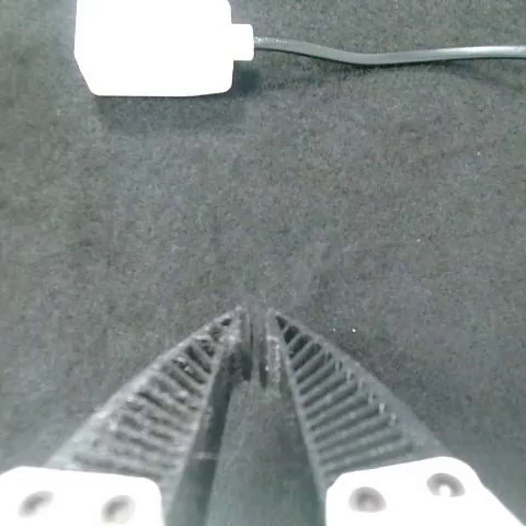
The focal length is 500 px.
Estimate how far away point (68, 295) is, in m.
0.153
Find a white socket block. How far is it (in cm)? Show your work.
Pixel: (138, 48)
Opposite edges: (75, 48), (253, 48)
Span in the image = 253 - 75 = 178 px
Actual span ≈ 5.5 cm
Distance = focal length · actual span / span in the image = 500 · 5.5 / 178 = 15.4 cm
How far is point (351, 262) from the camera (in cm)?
16.4
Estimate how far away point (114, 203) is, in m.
0.163
